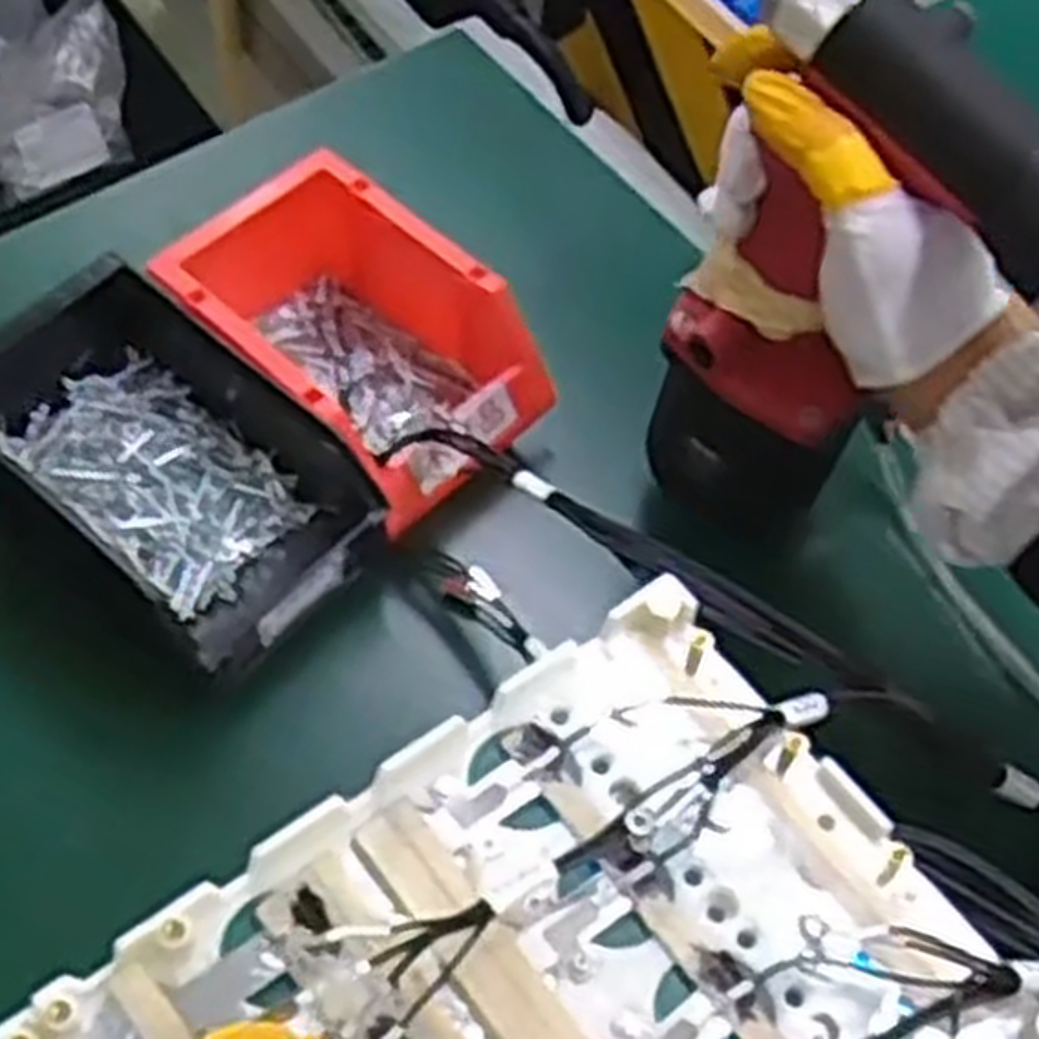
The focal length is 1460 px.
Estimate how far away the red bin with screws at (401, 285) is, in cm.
66.0
